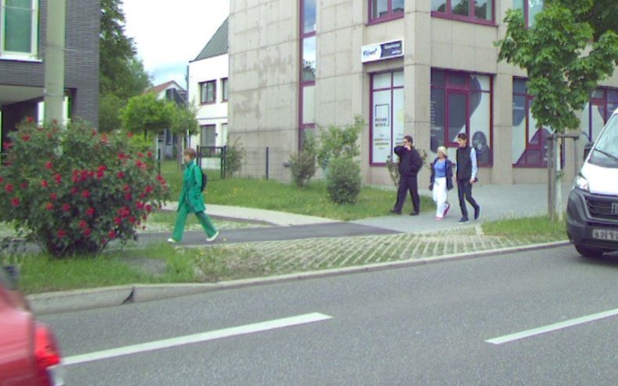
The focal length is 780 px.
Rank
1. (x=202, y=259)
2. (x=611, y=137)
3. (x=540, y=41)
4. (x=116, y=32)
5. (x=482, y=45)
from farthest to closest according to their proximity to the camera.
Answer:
(x=116, y=32) > (x=482, y=45) > (x=540, y=41) > (x=611, y=137) > (x=202, y=259)

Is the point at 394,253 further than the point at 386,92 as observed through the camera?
No

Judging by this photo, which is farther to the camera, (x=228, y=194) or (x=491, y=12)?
(x=491, y=12)

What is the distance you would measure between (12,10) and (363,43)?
467 inches

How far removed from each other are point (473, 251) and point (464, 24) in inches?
609

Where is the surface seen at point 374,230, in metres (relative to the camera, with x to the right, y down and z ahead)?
(1.25, 0.67, 14.78)

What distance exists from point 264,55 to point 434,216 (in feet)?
51.9

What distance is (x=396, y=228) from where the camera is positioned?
15.0m

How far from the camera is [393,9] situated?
24.8 metres

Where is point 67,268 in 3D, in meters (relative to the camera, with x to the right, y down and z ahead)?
(-2.38, 0.71, 7.87)

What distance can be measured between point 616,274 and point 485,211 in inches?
341

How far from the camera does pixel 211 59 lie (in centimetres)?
5899

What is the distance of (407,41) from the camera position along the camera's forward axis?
23.6 meters

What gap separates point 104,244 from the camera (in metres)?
9.56

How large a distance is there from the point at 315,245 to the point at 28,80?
877 centimetres

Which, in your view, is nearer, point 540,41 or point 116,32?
point 540,41

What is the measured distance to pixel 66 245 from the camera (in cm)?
910

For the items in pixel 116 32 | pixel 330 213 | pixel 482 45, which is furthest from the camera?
pixel 116 32

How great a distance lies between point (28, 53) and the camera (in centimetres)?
1725

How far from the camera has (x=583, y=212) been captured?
34.1ft

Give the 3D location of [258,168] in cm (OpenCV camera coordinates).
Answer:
(-200, -97, 3134)

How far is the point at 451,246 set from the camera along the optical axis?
36.4 feet

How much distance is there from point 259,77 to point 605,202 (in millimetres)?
22561
